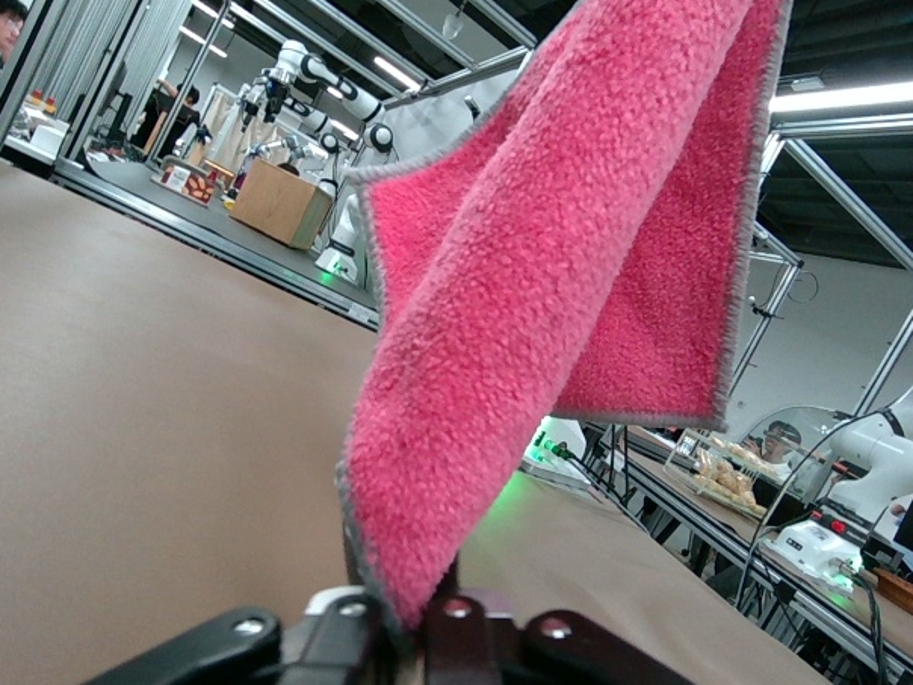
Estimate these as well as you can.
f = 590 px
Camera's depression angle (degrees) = 4
